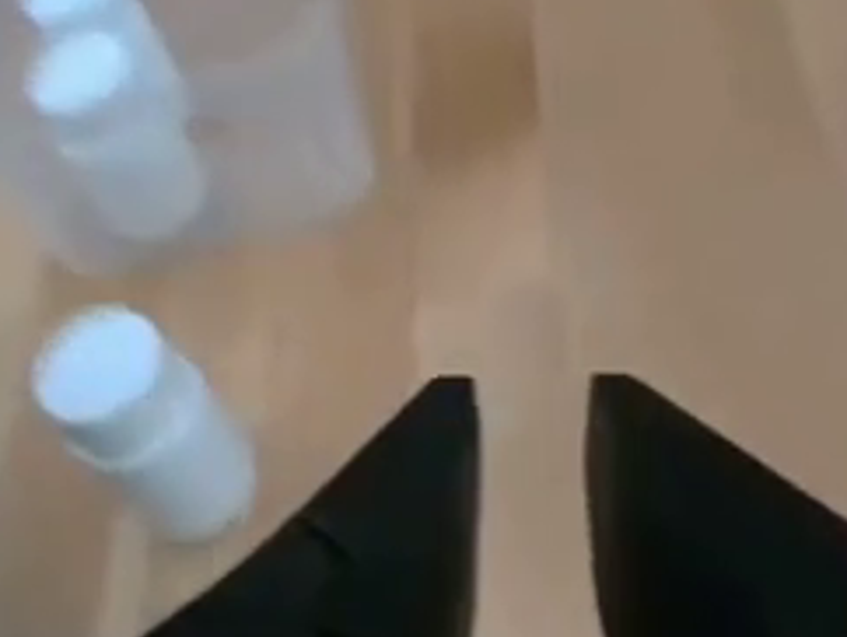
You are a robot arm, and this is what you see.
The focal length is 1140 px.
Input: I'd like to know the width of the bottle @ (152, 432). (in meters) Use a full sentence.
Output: The bottle @ (152, 432) is approximately 0.034 m in width.
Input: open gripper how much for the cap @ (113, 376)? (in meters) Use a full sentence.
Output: Side to side, the width of the cap @ (113, 376) is about 0.033 m.
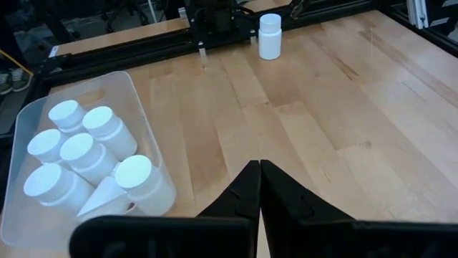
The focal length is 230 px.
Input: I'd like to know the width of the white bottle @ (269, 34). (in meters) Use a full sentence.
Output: The white bottle @ (269, 34) is approximately 0.038 m in width.
